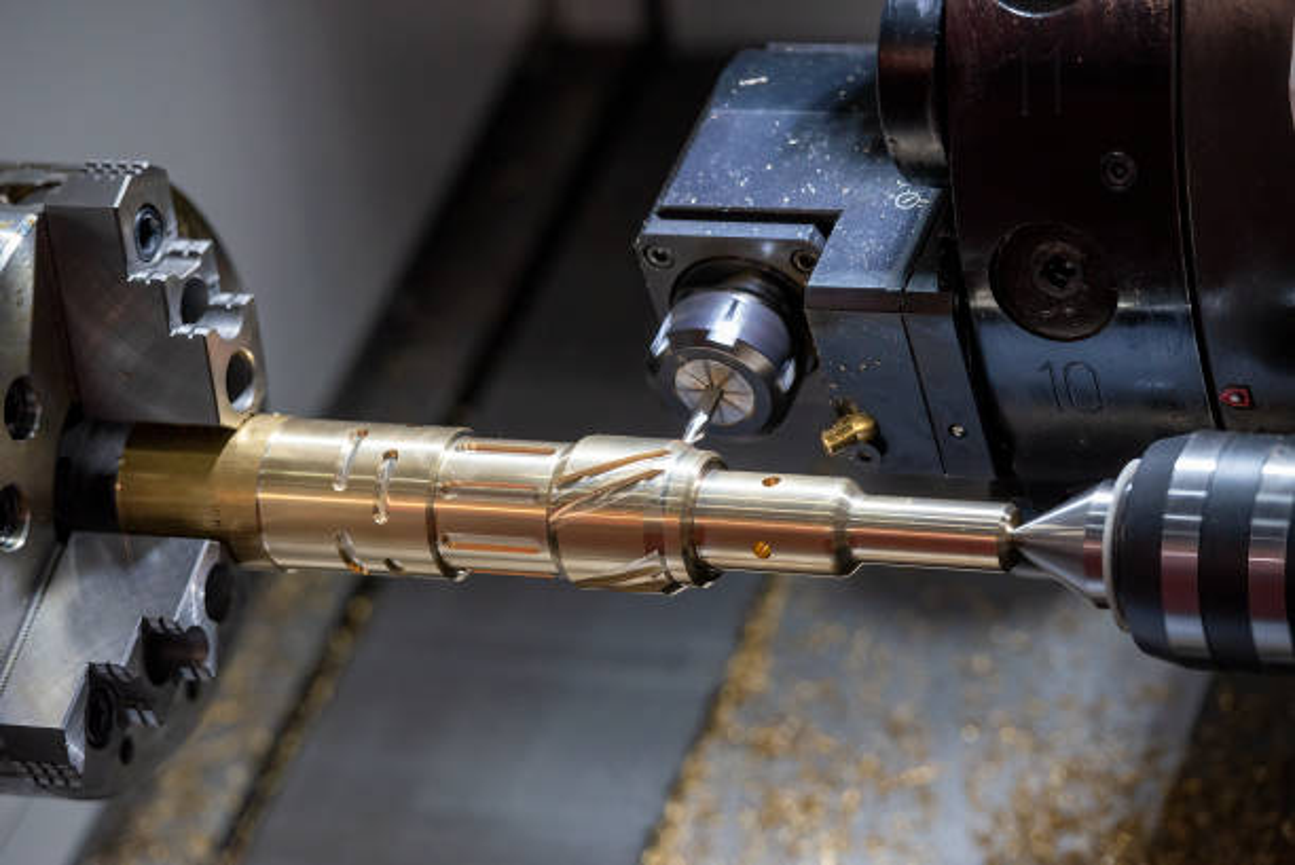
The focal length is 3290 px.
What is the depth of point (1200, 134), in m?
0.952
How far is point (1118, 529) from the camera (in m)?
0.925
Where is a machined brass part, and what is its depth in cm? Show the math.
Pixel: (523, 504)
Edges: (123, 479), (1006, 536)
Apparent size = sqrt((1006 - 123)^2 + (536 - 479)^2) = 885 px
Real size: about 27.0 cm
Depth = focal length * real size / apparent size = 3290 * 27.0 / 885 = 100.4 cm
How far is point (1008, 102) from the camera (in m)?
0.965
